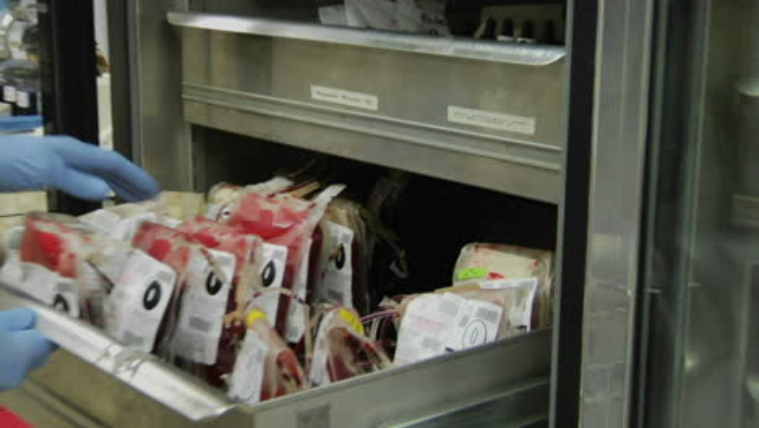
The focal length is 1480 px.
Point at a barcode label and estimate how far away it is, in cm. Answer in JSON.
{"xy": [138, 300], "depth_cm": 160.5}
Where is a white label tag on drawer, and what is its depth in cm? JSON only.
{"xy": [492, 120], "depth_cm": 165.6}
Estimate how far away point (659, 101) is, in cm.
141.6
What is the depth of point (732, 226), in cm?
145.5
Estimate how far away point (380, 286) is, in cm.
203.2
